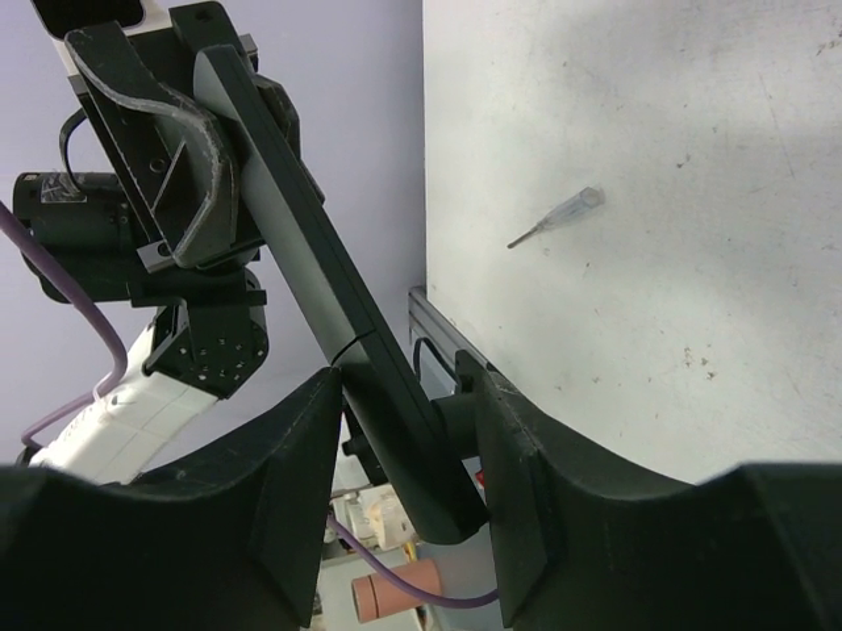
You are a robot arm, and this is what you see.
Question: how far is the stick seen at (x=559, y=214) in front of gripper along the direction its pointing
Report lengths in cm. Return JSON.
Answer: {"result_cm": 20.1}

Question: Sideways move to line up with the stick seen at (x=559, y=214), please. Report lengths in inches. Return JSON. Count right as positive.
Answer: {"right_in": 4.0}

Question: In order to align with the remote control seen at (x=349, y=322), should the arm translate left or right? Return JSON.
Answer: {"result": "left"}

